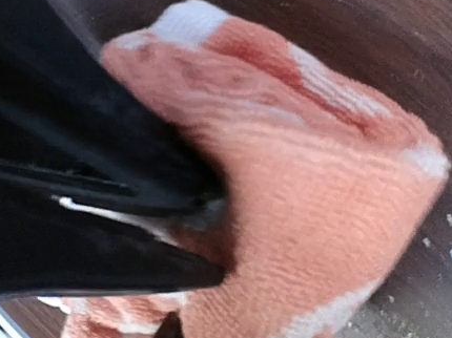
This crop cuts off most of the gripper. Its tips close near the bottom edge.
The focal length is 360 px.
(1) Aligning with the salmon towel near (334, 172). Lateral correction? Vertical correction? Roughly is fine. Don't use digits.
Solution: Right seventeen millimetres / up fifty-eight millimetres
